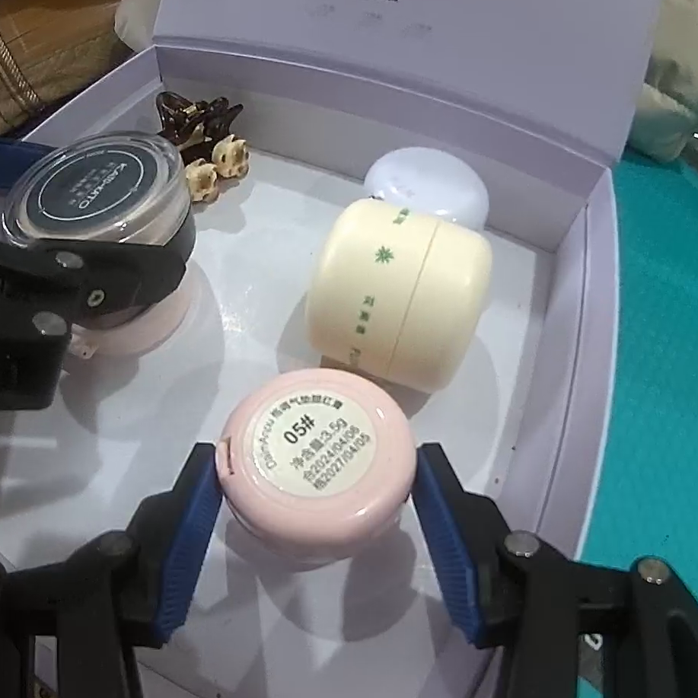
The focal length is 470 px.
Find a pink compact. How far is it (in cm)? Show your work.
Position in the image: (317, 455)
Endpoints: (239, 520), (397, 404)
Size in pixels = √((397 - 239)² + (520 - 404)²) = 196 px
Physical size ≈ 4.7 cm
Depth = focal length · physical size / size in pixels = 470 · 4.7 / 196 = 11.3 cm
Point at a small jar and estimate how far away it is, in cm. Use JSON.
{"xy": [119, 187], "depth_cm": 13.4}
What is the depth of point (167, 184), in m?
0.135
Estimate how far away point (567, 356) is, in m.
0.134
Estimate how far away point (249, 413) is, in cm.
11.3
